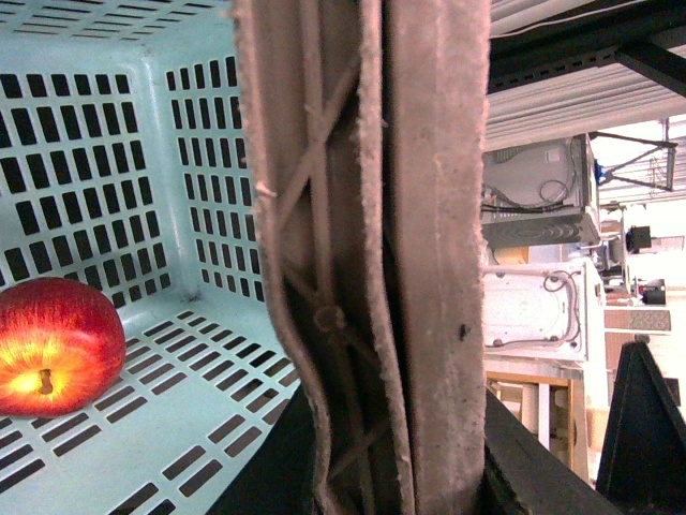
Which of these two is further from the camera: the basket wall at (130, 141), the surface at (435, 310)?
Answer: Probably the basket wall at (130, 141).
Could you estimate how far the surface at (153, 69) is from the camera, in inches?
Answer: I'd say 11.9in.
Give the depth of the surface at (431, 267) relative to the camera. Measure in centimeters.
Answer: It's about 7.3cm away.
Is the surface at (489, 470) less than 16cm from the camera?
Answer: yep
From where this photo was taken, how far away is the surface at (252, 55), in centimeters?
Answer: Roughly 6.9cm from the viewpoint.
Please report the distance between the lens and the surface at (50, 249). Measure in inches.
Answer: The camera is 11.3in from the surface at (50, 249).
